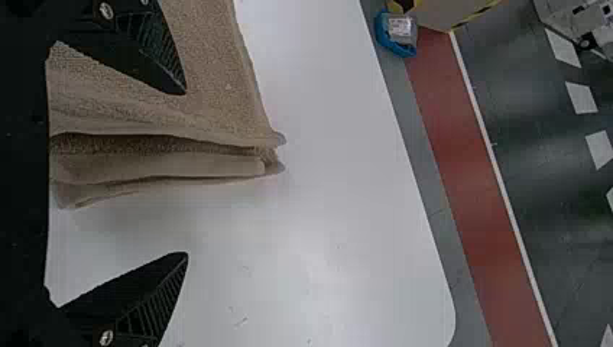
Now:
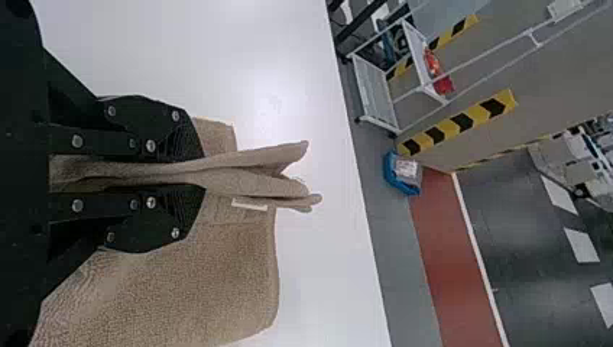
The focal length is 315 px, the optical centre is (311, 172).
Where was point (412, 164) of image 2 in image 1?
[406, 20]
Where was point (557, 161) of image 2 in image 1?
[563, 9]
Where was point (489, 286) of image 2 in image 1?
[488, 141]
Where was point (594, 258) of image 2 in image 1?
[593, 108]
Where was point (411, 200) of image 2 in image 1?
[407, 62]
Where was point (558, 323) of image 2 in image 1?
[552, 168]
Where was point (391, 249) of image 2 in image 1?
hidden
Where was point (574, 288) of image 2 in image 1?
[569, 138]
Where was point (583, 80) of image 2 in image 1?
out of view
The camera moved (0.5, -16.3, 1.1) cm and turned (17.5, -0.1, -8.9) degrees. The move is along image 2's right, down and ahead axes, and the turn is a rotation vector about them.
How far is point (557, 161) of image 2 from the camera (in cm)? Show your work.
Same point in image 1: (563, 9)
Lens distortion: small
With the camera's turn undone = (563, 9) rotated by (-17.5, 0.1, 8.9) degrees = (556, 153)
Shift in y = 153 − 161 = -8 px, too small to triangulate
Estimated depth ≈ 568.7 cm
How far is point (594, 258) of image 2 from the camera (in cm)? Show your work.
Same point in image 1: (593, 108)
Lens distortion: small
With the camera's turn undone = (593, 108) rotated by (-17.5, 0.1, 8.9) degrees = (595, 250)
Shift in y = 250 − 258 = -8 px, too small to triangulate
Estimated depth ≈ 585.8 cm
